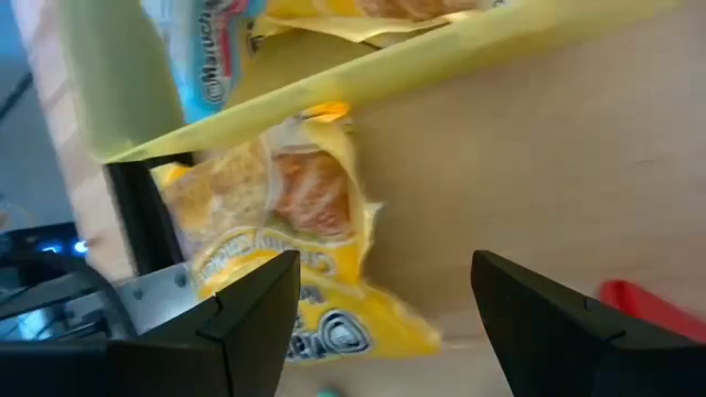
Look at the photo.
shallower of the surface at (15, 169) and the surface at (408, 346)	The surface at (408, 346)
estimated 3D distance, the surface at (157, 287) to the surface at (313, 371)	0.114 m
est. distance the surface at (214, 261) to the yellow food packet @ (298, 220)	0.052 m
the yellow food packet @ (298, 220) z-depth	0.136 m
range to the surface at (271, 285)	0.080 m
